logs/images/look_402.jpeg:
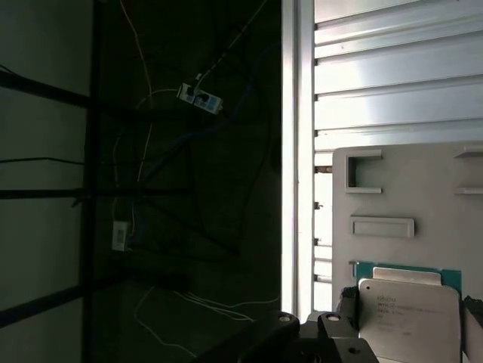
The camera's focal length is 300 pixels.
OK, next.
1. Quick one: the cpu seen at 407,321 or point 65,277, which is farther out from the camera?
point 65,277
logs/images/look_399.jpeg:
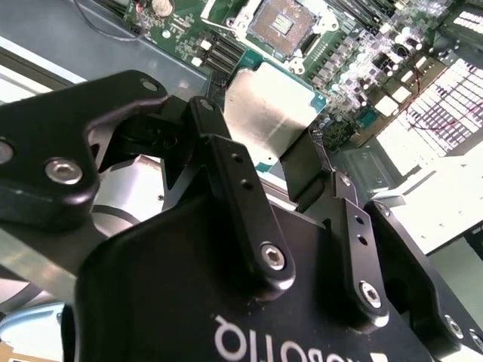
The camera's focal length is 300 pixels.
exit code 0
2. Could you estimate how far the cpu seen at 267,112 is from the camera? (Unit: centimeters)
15
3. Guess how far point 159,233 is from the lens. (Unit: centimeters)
7
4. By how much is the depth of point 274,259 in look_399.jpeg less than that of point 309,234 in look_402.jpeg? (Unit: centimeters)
24
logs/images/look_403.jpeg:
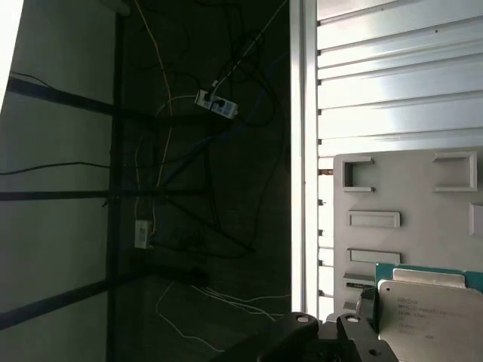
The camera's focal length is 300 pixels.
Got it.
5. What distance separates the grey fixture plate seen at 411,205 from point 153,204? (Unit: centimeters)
137
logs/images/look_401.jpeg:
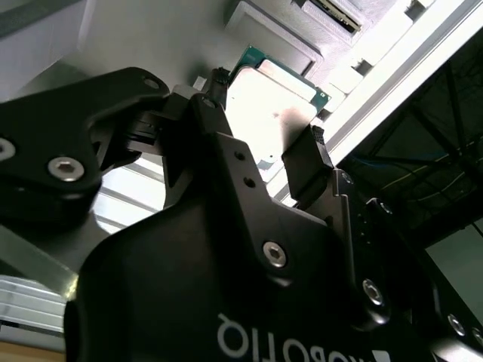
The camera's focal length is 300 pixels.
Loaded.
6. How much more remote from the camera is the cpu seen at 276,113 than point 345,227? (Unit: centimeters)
6
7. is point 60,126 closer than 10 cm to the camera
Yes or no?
Yes
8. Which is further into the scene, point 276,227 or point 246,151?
point 246,151
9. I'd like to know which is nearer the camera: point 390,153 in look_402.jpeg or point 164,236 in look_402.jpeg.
point 390,153 in look_402.jpeg
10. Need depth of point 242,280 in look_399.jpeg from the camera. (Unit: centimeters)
7
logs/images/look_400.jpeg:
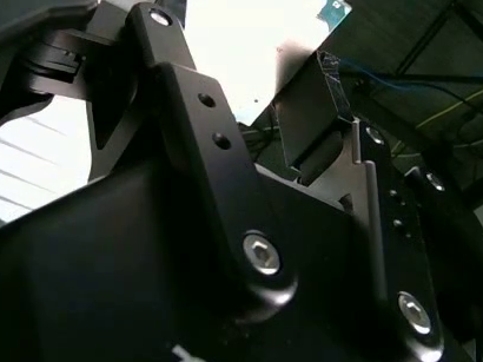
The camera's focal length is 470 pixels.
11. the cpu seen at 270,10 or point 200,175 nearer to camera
point 200,175
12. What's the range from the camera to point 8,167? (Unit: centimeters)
43
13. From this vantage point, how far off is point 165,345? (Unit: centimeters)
6
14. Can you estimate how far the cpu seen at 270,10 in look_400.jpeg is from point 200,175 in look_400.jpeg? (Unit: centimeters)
9
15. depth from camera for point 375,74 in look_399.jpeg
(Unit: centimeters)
35
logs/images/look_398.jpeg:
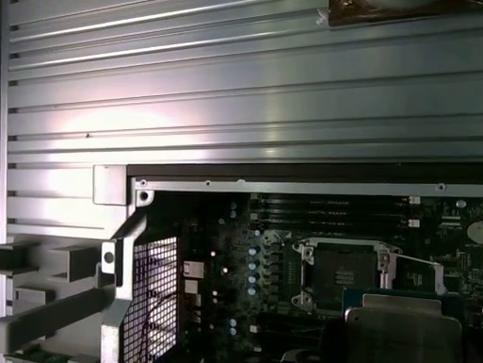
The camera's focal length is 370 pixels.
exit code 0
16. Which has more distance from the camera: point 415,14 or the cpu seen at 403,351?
point 415,14
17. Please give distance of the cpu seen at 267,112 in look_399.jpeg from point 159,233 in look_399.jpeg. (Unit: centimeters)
10
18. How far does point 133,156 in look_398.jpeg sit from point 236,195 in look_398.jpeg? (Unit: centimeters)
13
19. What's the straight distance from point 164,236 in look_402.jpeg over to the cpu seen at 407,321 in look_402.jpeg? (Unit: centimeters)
133
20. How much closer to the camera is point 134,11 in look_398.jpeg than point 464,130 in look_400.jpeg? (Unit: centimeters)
111
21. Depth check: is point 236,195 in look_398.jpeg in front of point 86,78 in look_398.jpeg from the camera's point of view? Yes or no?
Yes
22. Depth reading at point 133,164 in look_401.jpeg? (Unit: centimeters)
24
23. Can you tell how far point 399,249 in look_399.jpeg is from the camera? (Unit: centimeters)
11
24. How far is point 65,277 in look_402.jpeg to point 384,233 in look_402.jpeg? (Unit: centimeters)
160
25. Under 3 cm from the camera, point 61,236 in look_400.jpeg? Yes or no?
No
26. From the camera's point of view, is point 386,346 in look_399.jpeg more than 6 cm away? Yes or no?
Yes
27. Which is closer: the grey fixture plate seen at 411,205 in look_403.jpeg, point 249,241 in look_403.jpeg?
grey fixture plate seen at 411,205 in look_403.jpeg
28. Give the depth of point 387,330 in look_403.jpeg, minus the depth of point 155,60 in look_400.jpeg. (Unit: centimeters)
4
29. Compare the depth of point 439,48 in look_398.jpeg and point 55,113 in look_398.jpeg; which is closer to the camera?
point 439,48 in look_398.jpeg
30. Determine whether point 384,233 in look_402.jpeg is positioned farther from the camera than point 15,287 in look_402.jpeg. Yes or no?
No
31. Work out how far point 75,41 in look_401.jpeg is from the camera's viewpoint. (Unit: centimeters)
17
